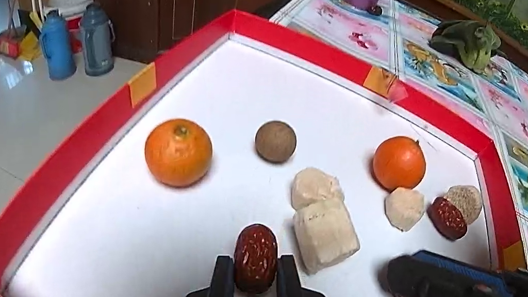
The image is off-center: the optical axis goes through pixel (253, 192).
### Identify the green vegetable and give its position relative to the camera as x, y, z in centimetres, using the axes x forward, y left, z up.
(36.4, -33.5, 22.0)

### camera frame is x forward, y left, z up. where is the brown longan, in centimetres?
(15.8, -1.2, 2.3)

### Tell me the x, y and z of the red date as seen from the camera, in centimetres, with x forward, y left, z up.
(16.2, -11.5, -1.8)

